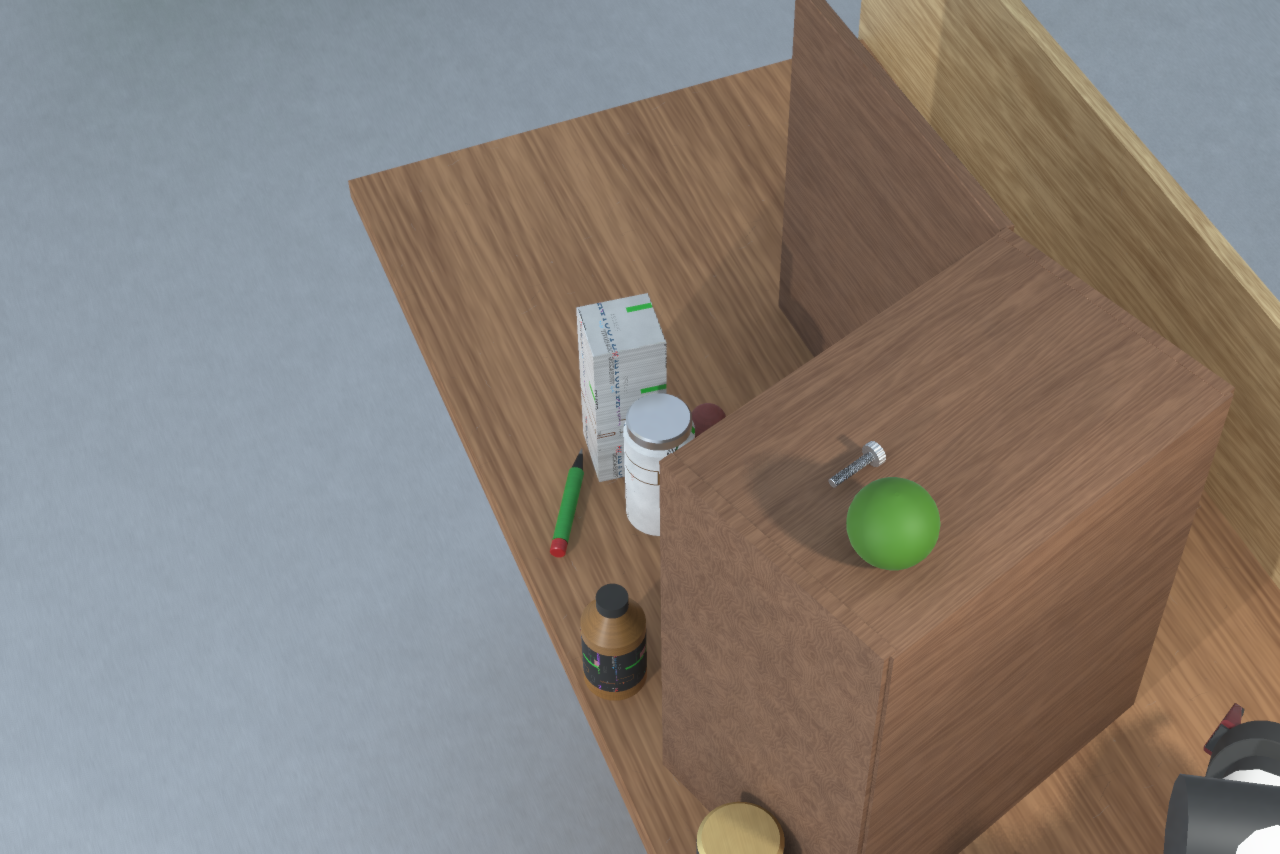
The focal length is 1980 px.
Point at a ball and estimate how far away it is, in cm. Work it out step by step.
Pixel: (893, 523)
Edges: (860, 490), (926, 556)
Size in pixels = sqrt((926 - 860)**2 + (556 - 490)**2) = 93 px
True size ~ 6.5 cm
Distance = focal length * true size / size in pixels = 1980 * 6.5 / 93 = 138.4 cm
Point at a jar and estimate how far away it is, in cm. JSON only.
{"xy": [644, 448], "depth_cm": 190.8}
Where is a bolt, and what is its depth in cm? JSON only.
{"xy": [868, 457], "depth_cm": 148.2}
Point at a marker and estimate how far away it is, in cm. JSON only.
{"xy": [568, 508], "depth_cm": 201.2}
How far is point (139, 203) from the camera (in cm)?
343.0
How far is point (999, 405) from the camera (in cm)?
153.0
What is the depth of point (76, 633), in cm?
284.6
